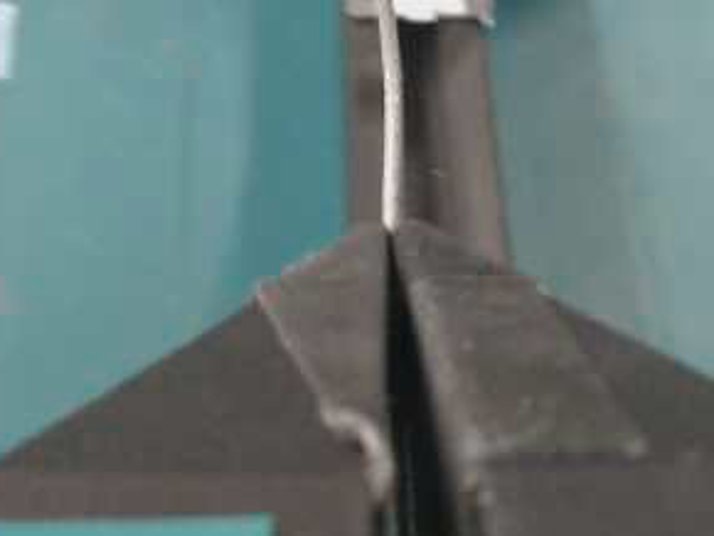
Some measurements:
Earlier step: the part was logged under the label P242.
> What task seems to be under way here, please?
Gripping or handling a thin wire
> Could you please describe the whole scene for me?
Two dark grey, angular gripper jaws come up from the bottom of the view and nearly meet in the middle. A thin whitish strand runs from their tips toward the top, in front of a dark strip with a pale piece at its upper end. The background is a blurry teal surface.
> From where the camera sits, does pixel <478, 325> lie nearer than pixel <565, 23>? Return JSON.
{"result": true}
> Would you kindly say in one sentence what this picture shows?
It is a blurry close-up of dark gripper jaws at the end of a thin, pale strand, with a dark strip and a teal surface behind them.
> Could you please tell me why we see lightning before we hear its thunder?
Light travels much faster through air than sound does.
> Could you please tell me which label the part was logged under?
P242
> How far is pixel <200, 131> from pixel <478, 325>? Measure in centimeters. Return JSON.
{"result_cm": 15.4}
